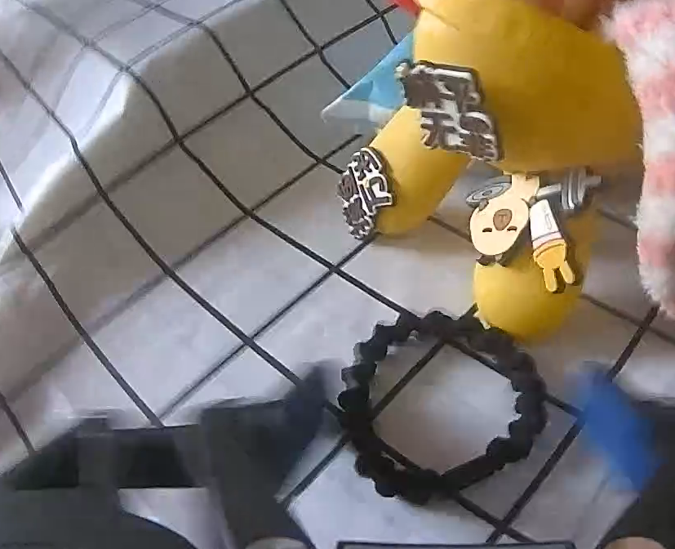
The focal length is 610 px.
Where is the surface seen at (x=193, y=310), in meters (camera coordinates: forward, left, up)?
(0.219, 0.053, -0.013)

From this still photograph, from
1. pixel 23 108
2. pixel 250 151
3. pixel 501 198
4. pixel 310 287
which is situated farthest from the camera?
pixel 23 108

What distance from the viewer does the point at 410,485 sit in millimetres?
155

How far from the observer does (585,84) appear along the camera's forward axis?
0.435ft

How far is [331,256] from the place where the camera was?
22.4cm

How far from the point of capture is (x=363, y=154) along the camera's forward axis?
8.36 inches

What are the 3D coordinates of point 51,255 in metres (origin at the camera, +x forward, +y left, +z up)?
(0.231, 0.119, 0.006)

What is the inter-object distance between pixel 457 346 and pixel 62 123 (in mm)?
234

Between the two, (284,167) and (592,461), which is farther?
(284,167)

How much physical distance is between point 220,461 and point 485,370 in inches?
4.61

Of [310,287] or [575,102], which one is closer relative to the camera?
[575,102]

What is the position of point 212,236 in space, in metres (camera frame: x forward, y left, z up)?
(0.242, 0.051, 0.015)

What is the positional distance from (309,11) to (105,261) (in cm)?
15.5

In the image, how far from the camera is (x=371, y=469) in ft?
0.521

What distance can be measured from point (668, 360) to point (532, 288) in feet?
0.166

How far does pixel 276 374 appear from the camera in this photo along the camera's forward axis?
19.4cm

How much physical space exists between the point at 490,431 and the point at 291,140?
16.0 cm

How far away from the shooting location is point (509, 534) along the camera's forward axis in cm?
14.3

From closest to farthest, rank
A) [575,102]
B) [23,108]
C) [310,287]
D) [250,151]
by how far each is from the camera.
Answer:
[575,102] → [310,287] → [250,151] → [23,108]

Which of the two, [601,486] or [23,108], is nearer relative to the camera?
[601,486]

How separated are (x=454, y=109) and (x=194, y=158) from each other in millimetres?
142

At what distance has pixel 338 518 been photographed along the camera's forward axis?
157 mm

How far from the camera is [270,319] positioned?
210 mm
